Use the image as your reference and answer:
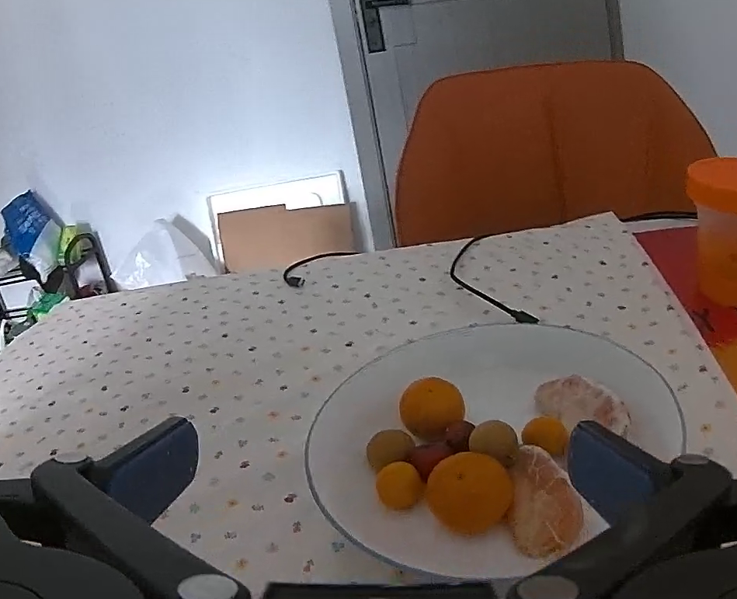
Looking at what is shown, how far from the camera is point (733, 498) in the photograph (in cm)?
7.3

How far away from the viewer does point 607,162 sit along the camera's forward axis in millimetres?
770

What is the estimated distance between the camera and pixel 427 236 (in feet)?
2.520

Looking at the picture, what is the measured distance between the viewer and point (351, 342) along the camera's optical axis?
0.483 meters

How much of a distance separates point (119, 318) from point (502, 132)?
22.18 inches

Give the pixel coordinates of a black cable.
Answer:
[526,317]

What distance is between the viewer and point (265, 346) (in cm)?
50.3

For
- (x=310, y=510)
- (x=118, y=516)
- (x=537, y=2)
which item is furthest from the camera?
(x=537, y=2)

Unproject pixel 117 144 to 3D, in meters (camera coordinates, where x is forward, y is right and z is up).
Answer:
(1.825, -0.869, 0.529)

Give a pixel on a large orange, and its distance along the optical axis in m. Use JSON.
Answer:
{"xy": [469, 492], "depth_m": 0.267}

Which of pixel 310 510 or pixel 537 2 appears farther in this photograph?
pixel 537 2

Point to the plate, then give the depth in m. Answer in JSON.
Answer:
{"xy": [636, 370], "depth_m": 0.318}

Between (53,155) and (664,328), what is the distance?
2068mm

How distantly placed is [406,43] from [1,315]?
186.4 cm

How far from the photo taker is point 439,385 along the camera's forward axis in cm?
34.2

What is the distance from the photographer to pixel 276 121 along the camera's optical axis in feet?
5.808

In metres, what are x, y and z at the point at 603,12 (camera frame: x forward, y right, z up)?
(1.532, 0.723, 0.884)

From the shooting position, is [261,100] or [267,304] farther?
[261,100]

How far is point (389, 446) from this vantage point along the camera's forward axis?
1.053 feet

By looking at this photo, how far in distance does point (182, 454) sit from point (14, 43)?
7.215 feet

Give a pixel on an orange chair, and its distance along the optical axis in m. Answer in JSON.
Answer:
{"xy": [551, 145], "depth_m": 0.796}
